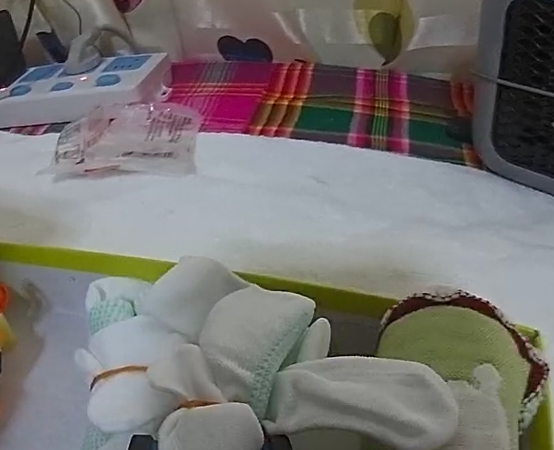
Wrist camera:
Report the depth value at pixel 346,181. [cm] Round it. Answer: 27
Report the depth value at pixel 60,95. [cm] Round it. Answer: 36
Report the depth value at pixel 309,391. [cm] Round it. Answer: 11
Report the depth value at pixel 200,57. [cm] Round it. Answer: 44
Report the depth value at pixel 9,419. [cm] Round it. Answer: 15
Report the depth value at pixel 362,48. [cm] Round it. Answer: 40
